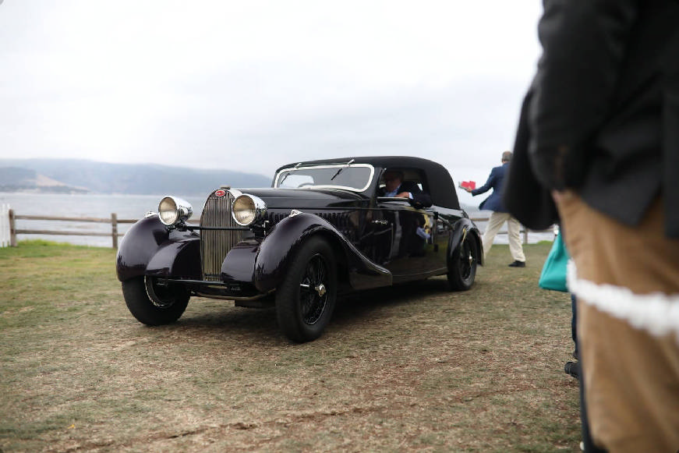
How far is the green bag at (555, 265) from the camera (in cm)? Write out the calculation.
Endpoints: (558, 230), (556, 291)
True size ≈ 23.5 cm
Size in the image = √((558 - 556)² + (291 - 230)²) = 61 px
Focal length ≈ 510 px
Depth = focal length · true size / size in the image = 510 · 23.5 / 61 = 196.5 cm
